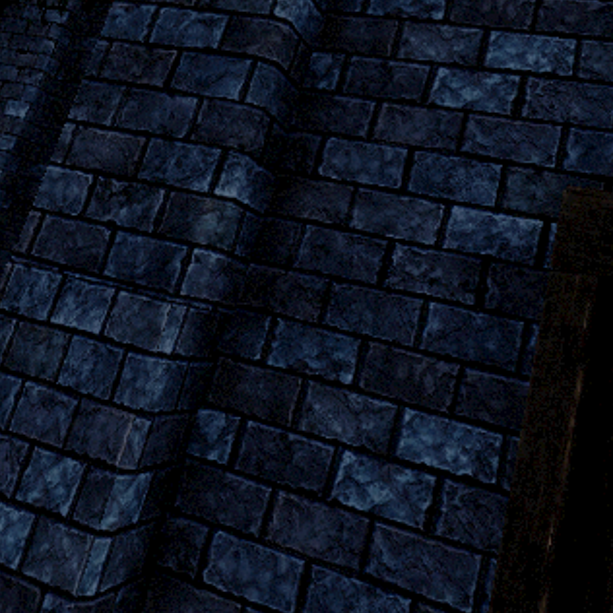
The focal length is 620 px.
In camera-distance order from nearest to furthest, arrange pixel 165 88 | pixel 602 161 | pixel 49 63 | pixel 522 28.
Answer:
1. pixel 602 161
2. pixel 522 28
3. pixel 165 88
4. pixel 49 63

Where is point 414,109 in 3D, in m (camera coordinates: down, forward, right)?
(-0.79, 2.37, 0.43)

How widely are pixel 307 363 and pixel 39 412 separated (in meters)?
0.92

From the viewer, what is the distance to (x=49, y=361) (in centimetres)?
245

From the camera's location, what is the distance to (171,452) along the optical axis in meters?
2.50

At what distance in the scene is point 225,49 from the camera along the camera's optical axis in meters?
2.38

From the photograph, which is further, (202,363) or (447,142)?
(202,363)

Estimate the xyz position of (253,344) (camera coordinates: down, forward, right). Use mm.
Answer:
(120, 2506, -182)

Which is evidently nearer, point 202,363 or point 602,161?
point 602,161

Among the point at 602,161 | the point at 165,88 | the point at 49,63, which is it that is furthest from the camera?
the point at 49,63

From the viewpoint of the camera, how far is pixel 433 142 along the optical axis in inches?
91.5

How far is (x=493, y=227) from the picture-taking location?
2.20m

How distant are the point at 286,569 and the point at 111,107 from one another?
182 centimetres

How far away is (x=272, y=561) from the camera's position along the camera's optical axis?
2.39 meters

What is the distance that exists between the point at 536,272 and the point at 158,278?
4.42ft

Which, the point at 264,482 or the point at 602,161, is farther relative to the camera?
the point at 264,482

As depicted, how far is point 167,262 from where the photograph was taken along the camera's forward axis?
7.69ft

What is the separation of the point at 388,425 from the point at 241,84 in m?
1.37

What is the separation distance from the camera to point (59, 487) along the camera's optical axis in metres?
2.37

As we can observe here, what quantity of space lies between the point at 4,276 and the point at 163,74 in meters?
0.96

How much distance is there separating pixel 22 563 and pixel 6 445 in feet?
1.23

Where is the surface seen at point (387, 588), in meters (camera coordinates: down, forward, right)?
(0.89, 2.23, 0.29)

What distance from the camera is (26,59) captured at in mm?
6878
